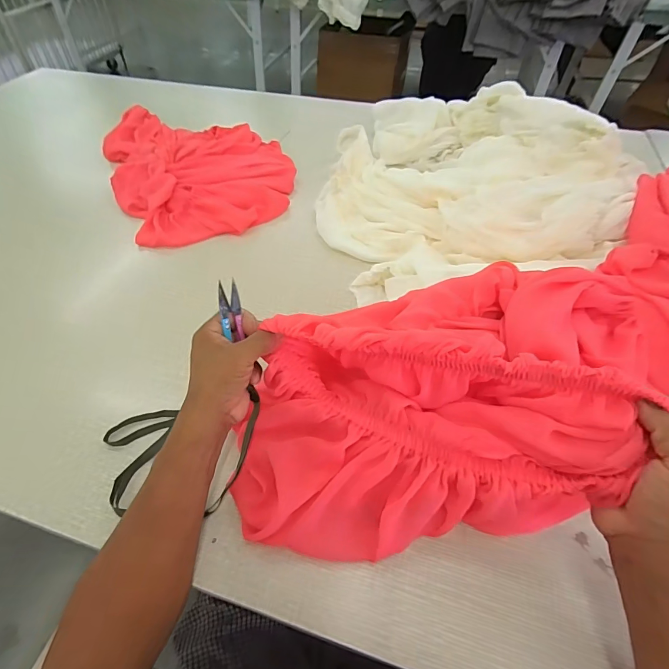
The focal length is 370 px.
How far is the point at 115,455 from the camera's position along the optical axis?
1.257 feet

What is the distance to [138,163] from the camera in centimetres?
71.1

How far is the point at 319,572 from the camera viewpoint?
331mm

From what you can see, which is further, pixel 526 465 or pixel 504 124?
pixel 504 124

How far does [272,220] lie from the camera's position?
691 millimetres

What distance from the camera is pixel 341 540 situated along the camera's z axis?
1.080ft

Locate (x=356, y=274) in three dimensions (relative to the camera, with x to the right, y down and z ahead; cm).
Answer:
(3.1, -9.3, 60.6)

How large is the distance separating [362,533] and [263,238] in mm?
504

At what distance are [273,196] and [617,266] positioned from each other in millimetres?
542

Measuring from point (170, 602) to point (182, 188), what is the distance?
0.651 meters

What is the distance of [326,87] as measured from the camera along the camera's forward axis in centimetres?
241.7

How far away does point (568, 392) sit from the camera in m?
0.309

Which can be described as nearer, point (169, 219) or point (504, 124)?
point (169, 219)

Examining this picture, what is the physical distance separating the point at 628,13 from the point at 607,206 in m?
1.738

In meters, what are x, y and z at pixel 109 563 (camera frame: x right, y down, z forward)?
(-0.180, 0.183, 0.266)

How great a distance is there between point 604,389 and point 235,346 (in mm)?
305

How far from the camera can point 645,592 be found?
0.903 feet

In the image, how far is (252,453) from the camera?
1.213 ft

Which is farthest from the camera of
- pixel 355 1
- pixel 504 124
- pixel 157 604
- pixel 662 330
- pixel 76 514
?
pixel 355 1

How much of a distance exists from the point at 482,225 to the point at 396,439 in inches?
15.72

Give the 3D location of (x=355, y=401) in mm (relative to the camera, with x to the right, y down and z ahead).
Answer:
(19, 67, 361)

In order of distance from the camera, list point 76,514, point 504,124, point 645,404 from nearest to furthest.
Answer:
point 645,404 → point 76,514 → point 504,124

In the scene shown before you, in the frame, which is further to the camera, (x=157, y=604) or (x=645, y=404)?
(x=645, y=404)
